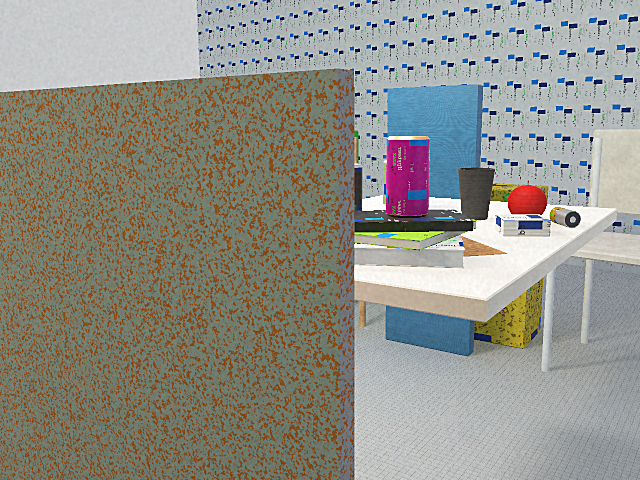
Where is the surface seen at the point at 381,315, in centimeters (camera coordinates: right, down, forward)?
(28.8, 35.3, 288.7)

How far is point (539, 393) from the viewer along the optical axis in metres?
2.039

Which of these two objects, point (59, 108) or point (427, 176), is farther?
point (427, 176)

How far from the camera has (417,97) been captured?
231.2 centimetres

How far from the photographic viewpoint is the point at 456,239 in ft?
3.005

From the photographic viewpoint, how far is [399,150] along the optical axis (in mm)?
917

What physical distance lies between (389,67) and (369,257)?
12.970ft

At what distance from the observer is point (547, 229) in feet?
3.526

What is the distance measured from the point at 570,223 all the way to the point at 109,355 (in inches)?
35.19

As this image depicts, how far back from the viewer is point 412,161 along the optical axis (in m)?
0.916

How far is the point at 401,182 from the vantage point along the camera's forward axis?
924 mm

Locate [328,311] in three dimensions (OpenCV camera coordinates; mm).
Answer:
(6, 49, 420)

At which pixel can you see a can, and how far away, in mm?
(407, 176), 920 mm

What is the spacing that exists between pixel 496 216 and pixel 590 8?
3.026 m

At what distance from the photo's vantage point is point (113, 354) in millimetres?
566

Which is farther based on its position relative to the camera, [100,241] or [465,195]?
[465,195]

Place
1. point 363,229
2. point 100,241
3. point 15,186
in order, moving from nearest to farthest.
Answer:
point 100,241
point 15,186
point 363,229

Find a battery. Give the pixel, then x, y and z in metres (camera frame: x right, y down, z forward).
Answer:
(565,217), at (0.458, -0.042, 1.151)

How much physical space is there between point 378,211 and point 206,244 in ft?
1.863
